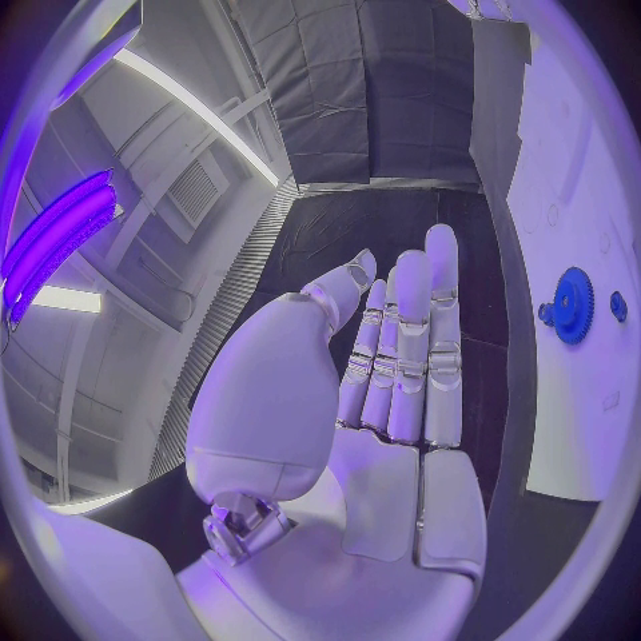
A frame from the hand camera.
<question>Is the surface at x=377, y=231 set back farther from the camera than the surface at x=172, y=351?</question>
<answer>no</answer>
<question>Range to the surface at x=379, y=191? Answer in metres.</question>
<answer>1.15m from the camera.</answer>
<question>Which object lies further away from the lens, the surface at x=251, y=305 or the surface at x=203, y=319?</question>
<answer>My answer is the surface at x=203, y=319.</answer>
<question>So is the surface at x=279, y=208 further from the camera than 1m, would you say?</question>
<answer>yes</answer>
<question>Guess how far the surface at x=195, y=323 is from the lens. Answer in metres.</question>
<answer>1.54m, roughly.</answer>
<question>How much distance lies between the surface at x=379, y=191 and the surface at x=203, y=319, point to point? Answer in metres.</question>
<answer>Close to 1.76m.</answer>
